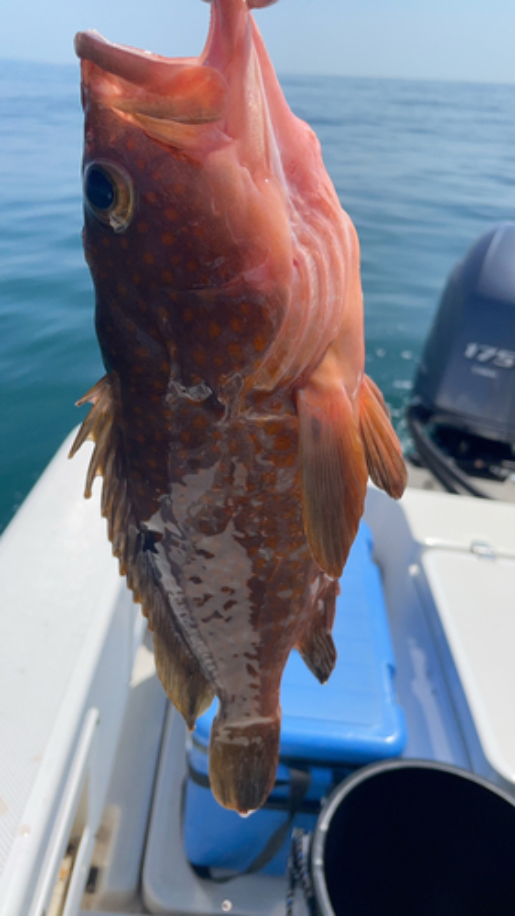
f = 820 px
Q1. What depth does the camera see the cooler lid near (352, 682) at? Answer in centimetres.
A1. 147.7

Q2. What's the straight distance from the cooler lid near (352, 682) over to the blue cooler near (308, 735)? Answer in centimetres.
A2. 15.3

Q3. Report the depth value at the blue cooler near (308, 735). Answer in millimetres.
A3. 1364

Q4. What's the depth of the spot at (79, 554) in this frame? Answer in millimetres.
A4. 1531

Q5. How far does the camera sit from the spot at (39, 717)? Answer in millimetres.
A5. 1175

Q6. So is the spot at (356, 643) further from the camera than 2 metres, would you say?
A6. No

